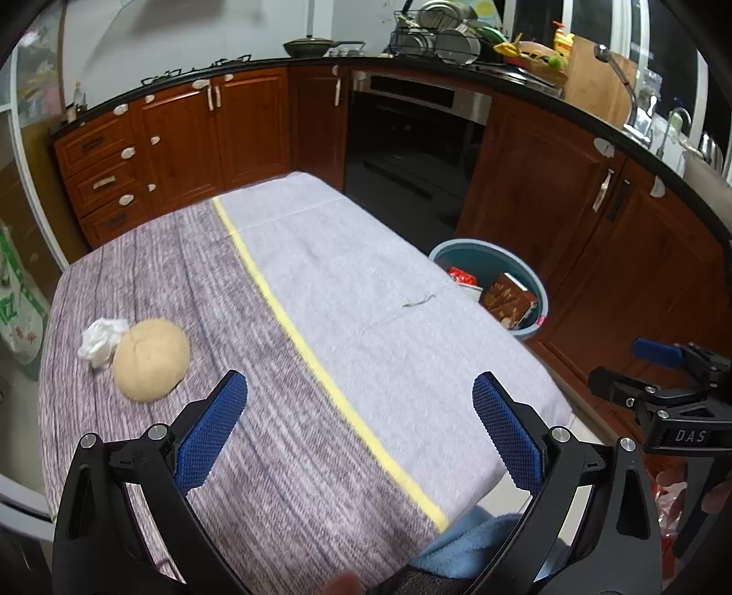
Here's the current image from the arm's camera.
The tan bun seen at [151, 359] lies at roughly 21.0 centimetres from the camera.
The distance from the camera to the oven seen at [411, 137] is 79.6 centimetres.
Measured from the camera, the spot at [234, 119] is 108.3 centimetres away.
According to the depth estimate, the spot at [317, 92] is 100.2 centimetres from the camera.
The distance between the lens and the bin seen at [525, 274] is 48.3 centimetres.
